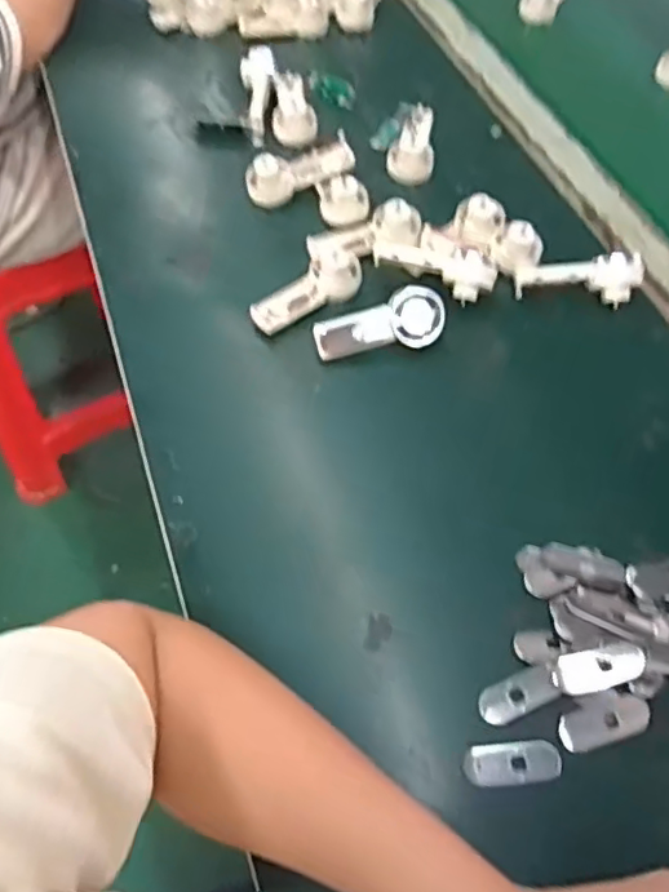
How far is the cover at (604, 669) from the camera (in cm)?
41.5
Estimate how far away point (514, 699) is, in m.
0.407
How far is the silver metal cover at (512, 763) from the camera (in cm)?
39.3
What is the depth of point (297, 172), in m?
0.626
